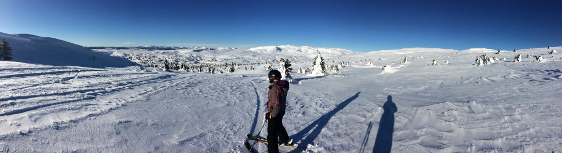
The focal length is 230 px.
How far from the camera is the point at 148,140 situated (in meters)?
5.46

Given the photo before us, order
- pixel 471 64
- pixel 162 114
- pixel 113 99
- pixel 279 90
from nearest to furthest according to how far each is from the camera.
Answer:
pixel 279 90 < pixel 162 114 < pixel 113 99 < pixel 471 64

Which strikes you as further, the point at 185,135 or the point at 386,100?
the point at 386,100

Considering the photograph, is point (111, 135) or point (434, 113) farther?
point (434, 113)

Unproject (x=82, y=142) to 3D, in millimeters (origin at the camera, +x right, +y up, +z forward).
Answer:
(-4250, -1419, 4938)

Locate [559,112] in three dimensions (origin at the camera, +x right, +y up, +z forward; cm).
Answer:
(678, -87, 563)

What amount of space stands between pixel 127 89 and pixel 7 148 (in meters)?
7.97

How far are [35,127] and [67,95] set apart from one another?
4456 mm

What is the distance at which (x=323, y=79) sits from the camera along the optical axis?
23.1m

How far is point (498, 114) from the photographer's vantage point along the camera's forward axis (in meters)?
6.16

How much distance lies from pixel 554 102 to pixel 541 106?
600 mm

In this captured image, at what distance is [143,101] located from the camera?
9445mm

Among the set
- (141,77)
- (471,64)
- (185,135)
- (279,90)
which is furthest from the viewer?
(471,64)

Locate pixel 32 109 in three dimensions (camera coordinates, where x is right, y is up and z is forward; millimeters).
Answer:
(-7265, -961, 6746)

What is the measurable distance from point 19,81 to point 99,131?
9172 millimetres

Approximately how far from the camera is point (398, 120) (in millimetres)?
7141

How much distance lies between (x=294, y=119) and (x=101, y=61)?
3267cm

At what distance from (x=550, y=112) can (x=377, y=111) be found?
13.7ft

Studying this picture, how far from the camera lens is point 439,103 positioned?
819 centimetres

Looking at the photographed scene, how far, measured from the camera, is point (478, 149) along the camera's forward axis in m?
4.72

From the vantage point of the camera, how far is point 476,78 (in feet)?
44.9

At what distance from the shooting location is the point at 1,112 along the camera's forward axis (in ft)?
20.1

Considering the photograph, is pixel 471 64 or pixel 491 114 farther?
pixel 471 64
